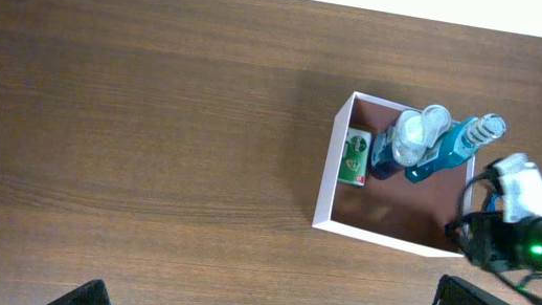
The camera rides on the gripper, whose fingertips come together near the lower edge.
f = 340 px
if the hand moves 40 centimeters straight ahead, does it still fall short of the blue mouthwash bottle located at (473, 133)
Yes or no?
No.
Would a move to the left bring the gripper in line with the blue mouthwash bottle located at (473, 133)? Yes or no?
No.
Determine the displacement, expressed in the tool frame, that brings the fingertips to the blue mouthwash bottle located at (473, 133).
Right 23.8 centimeters / down 6.3 centimeters / forward 32.6 centimeters.
